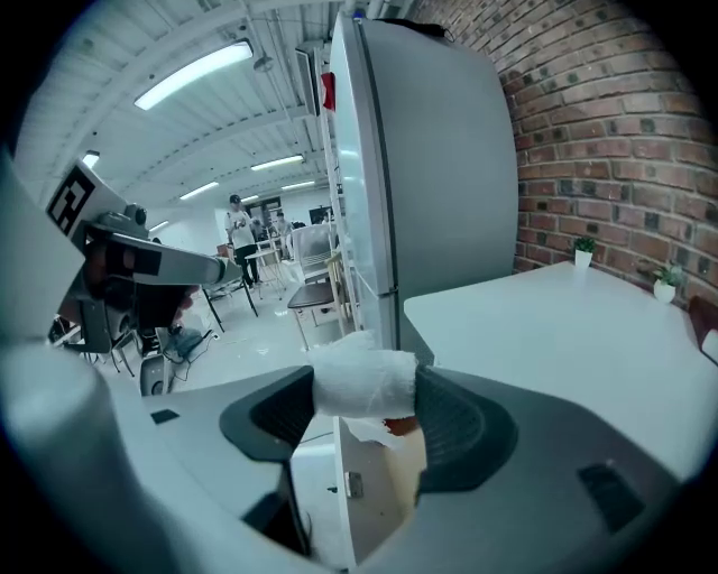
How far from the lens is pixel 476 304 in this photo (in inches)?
9.22

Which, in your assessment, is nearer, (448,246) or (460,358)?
(460,358)

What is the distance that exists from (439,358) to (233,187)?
4988mm

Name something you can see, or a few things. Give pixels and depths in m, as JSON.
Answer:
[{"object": "grey refrigerator", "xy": [438, 169], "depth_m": 0.348}]

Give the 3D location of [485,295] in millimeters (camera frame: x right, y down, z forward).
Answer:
(208, 16, 253)

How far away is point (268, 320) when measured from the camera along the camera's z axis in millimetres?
1834

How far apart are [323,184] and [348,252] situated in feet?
11.549

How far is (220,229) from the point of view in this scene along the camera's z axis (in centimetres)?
335.9

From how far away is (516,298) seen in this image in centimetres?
22.4

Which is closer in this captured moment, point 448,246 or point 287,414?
point 287,414

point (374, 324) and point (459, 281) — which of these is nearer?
point (459, 281)

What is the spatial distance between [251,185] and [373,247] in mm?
4466

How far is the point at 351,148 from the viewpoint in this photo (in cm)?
37.0

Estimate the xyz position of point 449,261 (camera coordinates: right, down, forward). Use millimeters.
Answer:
(242, -69, 445)

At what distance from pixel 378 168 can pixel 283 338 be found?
63.92 inches

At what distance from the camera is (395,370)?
83mm

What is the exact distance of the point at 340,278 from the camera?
123.5 cm

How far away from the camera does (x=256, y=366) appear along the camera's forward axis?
1219 millimetres
